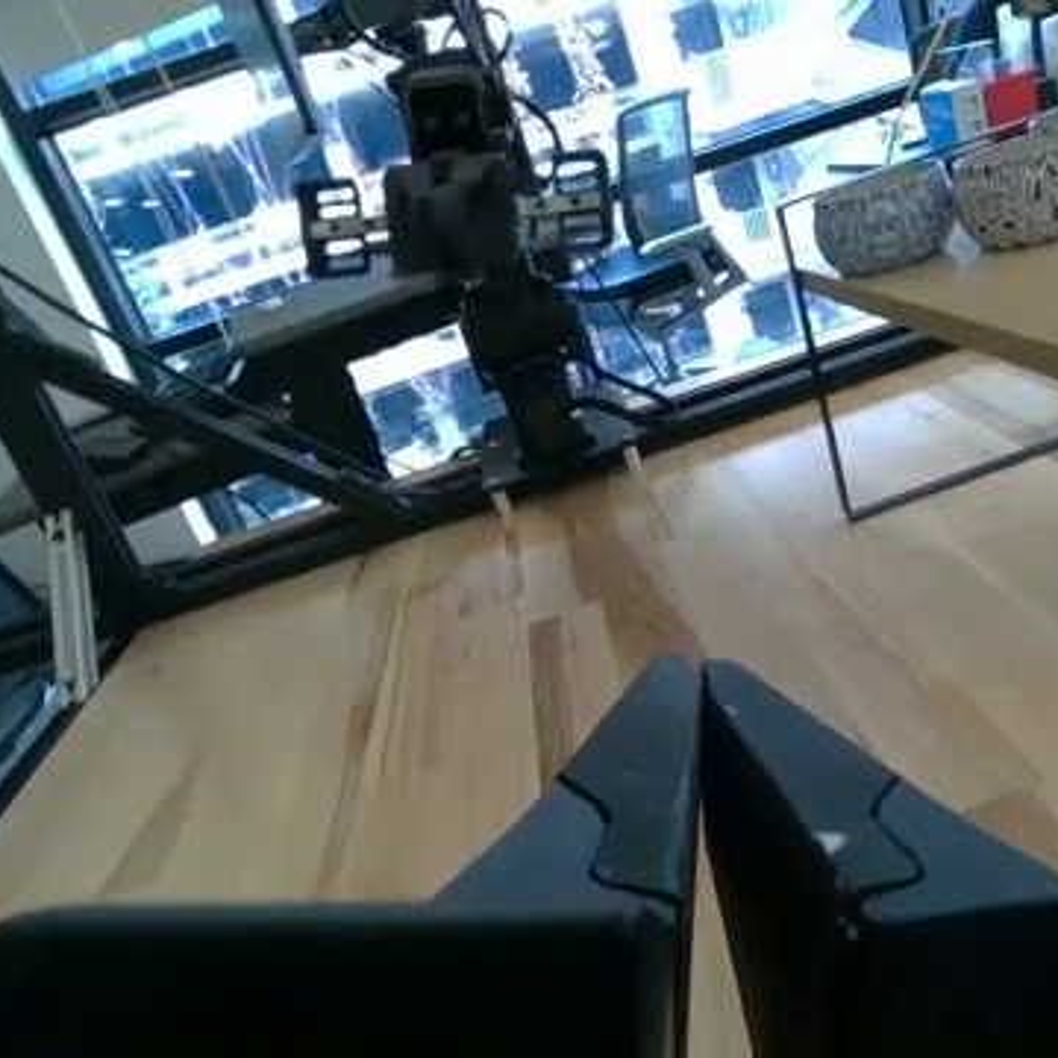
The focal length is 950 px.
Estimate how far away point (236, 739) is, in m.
0.54
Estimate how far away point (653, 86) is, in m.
3.58
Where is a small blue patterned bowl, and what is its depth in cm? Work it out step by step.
Position in the image: (883, 216)
Opposite edges: (819, 242), (950, 198)
Apparent size = sqrt((950 - 819)**2 + (242 - 198)**2) = 138 px
True size ~ 6.0 cm
Distance = focal length * true size / apparent size = 950 * 6.0 / 138 = 41.3 cm
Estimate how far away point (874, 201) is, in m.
0.42
